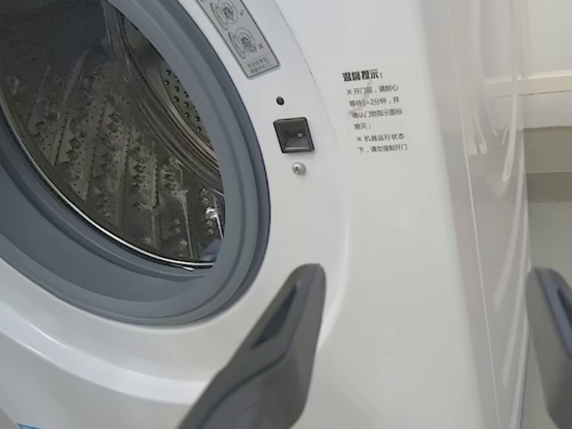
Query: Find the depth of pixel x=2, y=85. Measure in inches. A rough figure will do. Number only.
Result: 20
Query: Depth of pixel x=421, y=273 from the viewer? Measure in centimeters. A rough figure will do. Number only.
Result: 30
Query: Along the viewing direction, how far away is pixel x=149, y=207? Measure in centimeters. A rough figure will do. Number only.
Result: 69
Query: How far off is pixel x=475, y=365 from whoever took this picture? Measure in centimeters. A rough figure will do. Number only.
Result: 32
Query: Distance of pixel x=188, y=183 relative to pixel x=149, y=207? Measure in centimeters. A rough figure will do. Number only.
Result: 7
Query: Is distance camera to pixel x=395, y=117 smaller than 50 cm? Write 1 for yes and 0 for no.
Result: 1
